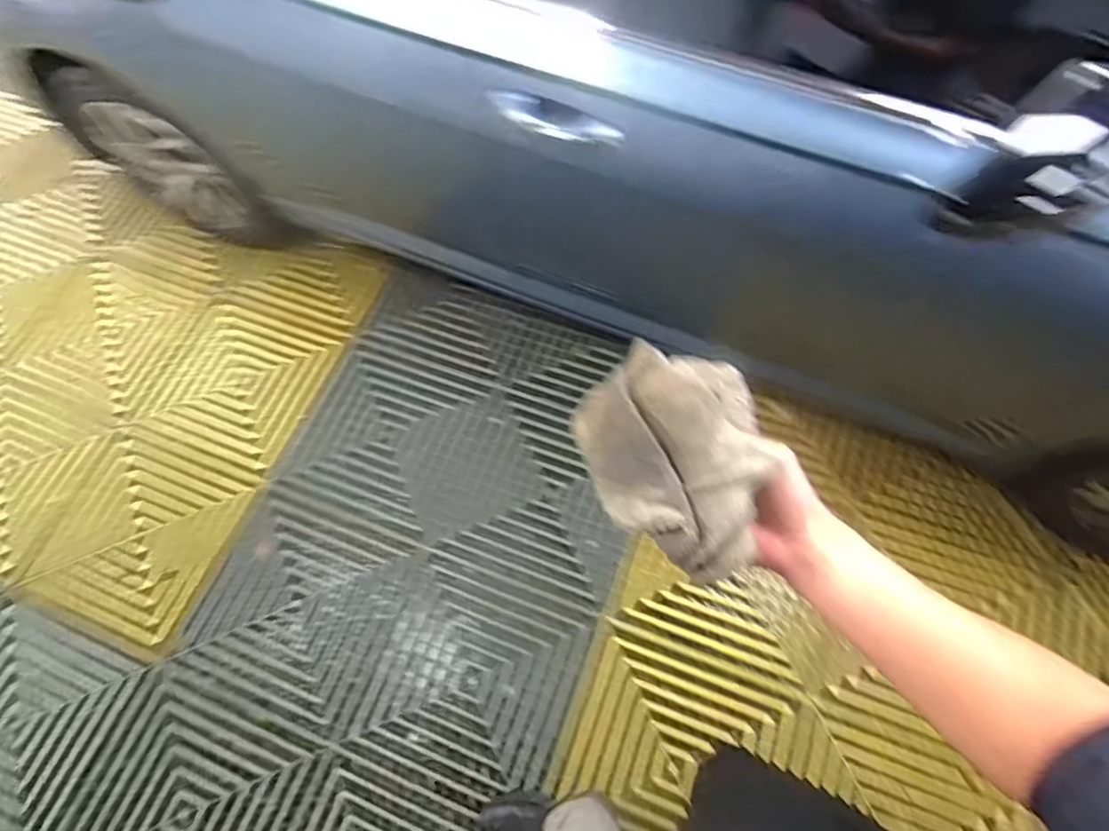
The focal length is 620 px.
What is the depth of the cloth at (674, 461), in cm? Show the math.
Edges: (697, 357), (697, 583)
Actual size ≈ 16.0 cm
Size in pixels = 583 - 357 = 226 px
Depth = focal length × actual size / size in pixels = 620 × 16.0 / 226 = 43.9 cm
